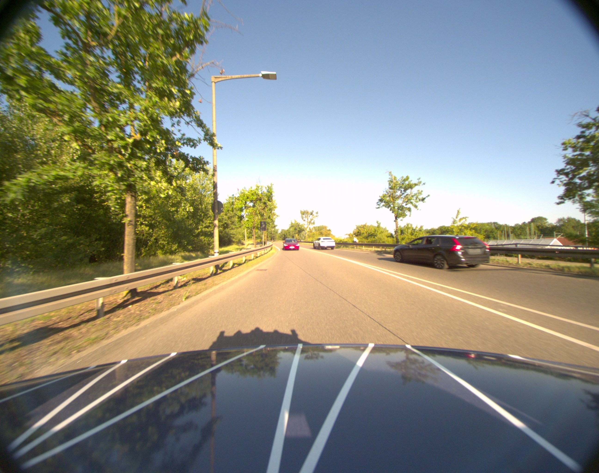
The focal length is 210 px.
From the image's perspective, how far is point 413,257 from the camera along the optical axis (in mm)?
10470

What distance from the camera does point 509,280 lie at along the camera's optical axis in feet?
23.3

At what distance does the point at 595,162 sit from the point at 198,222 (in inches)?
840

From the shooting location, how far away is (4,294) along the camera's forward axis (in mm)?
6004

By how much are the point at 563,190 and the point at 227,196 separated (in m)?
18.3

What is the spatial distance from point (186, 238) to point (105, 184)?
11.6 meters

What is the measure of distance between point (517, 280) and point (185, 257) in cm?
1642

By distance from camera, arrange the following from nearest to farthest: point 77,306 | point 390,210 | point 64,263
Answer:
point 77,306 < point 64,263 < point 390,210

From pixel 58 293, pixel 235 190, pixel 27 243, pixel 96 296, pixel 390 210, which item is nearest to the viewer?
pixel 96 296

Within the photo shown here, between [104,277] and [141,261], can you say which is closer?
[104,277]

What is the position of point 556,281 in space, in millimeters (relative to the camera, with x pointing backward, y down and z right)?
(-6813, 1379, 8294)

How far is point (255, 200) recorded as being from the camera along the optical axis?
16.1m

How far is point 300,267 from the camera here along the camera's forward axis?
1147 cm

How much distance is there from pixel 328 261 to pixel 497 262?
8619 millimetres

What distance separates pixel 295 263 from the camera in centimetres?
1325

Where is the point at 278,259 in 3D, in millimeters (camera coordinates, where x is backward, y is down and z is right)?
(-15627, 1550, -1634)

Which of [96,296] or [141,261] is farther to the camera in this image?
[141,261]

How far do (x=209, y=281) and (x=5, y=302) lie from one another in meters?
4.71

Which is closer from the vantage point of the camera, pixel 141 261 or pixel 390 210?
pixel 141 261

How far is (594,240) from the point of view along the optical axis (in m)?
9.80

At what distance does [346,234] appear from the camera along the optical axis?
4986 cm

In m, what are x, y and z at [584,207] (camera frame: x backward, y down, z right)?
(-10.05, -1.52, 13.54)

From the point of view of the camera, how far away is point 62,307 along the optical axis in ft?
9.62
